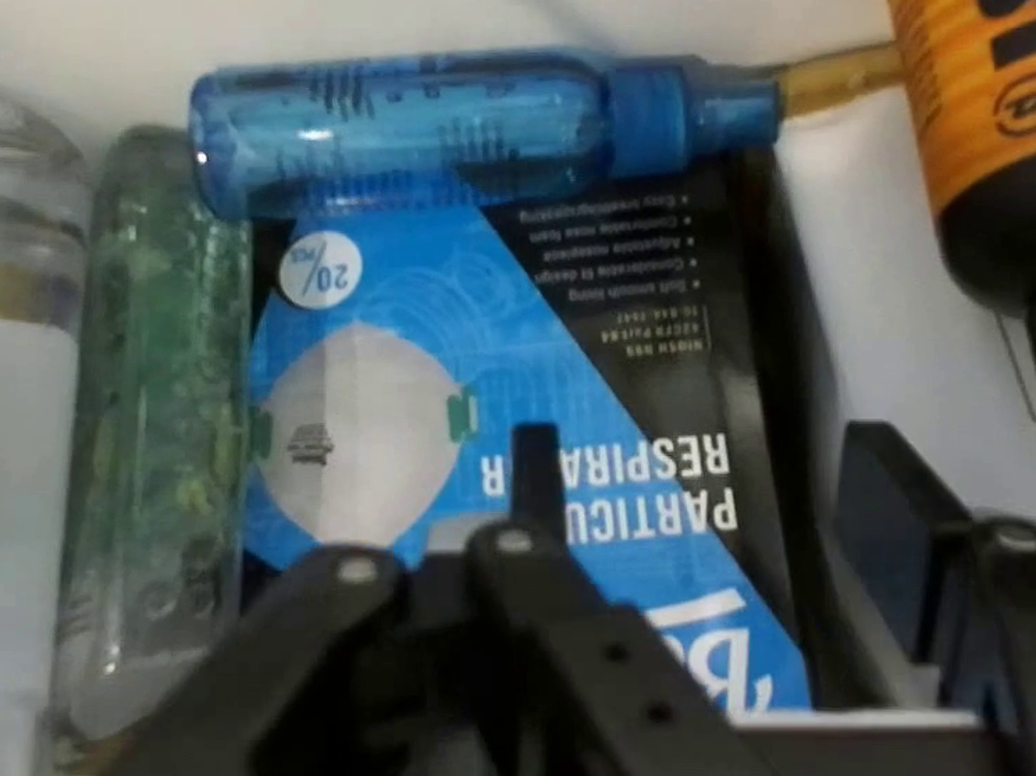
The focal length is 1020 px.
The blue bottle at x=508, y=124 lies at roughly 209 millimetres from the camera.
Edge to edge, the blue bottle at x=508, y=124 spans 31 millimetres.
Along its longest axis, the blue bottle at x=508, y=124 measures 121 millimetres.
